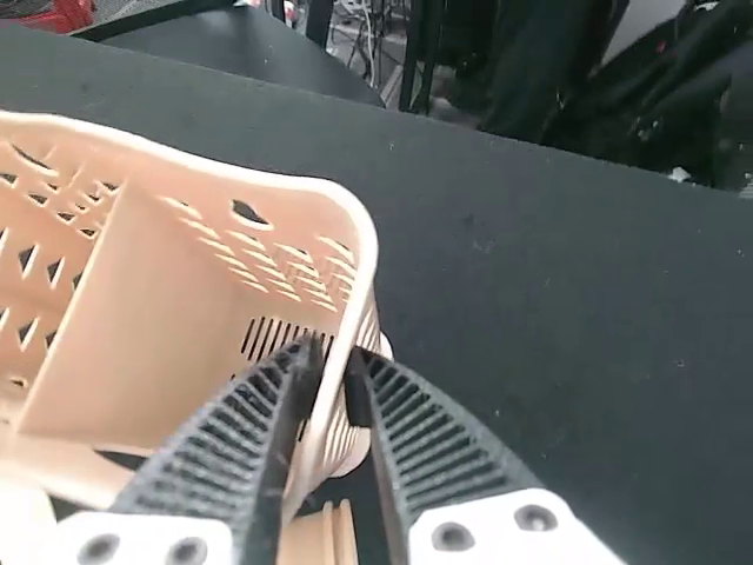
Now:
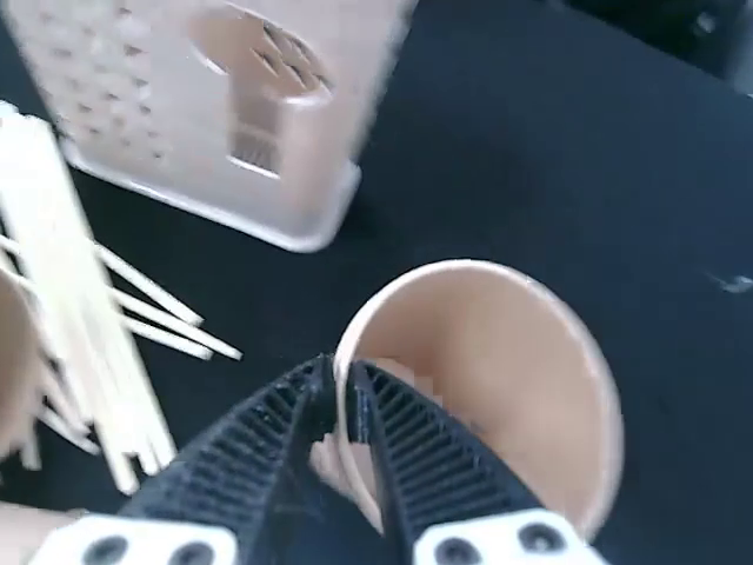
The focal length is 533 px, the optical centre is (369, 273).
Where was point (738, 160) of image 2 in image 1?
out of view
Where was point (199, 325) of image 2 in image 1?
out of view
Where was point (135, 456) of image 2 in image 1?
out of view
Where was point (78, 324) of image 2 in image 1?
out of view
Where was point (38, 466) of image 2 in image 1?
out of view
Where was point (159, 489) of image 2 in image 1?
on the gripper
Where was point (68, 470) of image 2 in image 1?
out of view
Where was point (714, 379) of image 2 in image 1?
out of view
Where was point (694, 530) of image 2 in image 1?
out of view
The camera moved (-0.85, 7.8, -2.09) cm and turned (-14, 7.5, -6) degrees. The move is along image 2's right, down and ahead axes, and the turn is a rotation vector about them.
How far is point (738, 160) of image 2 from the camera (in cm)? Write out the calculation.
Same point in image 1: out of view, so can't triangulate
Estimated depth: about 36.3 cm
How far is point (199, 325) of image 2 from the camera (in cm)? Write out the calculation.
Same point in image 1: out of view, so can't triangulate
Estimated depth: about 26.2 cm
